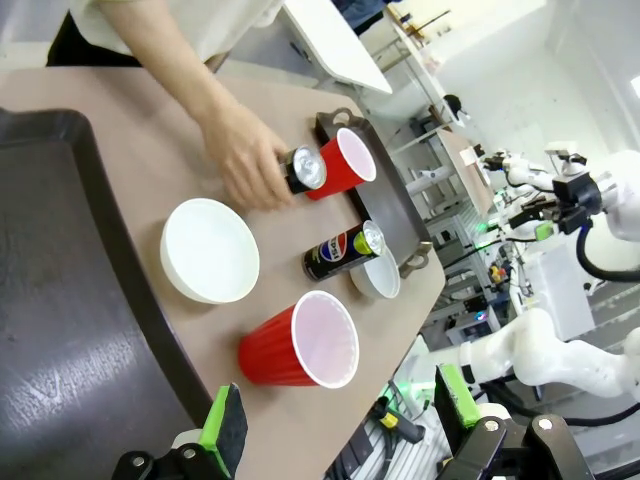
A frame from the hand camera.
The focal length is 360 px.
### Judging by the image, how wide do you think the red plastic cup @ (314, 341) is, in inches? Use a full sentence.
Side to side, the width of the red plastic cup @ (314, 341) is about 4.8 in.

